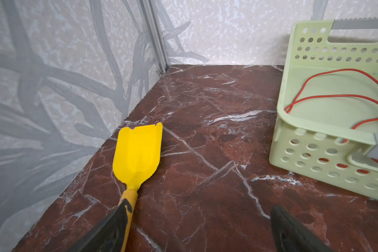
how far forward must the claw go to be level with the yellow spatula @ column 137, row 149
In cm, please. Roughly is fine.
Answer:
12 cm
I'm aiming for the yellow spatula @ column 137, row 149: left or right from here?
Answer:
left
